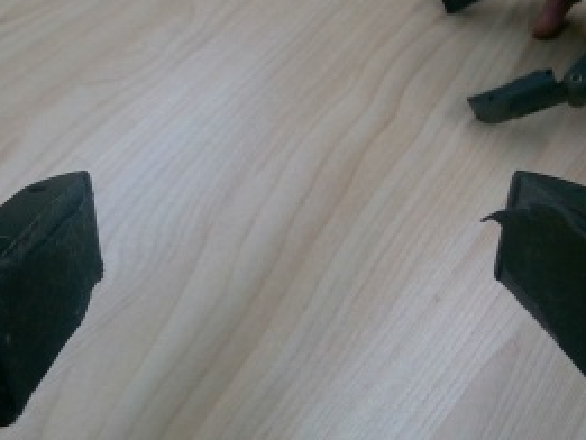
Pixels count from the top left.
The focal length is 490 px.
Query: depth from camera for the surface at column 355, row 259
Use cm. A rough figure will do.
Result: 23
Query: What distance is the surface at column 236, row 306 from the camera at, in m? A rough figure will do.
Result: 0.21
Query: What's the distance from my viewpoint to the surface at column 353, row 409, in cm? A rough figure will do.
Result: 20
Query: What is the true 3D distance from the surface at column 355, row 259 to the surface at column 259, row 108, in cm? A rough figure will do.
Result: 9
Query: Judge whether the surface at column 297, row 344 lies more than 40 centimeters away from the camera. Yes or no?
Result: no
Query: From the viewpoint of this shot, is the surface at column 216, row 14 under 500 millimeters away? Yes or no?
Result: yes
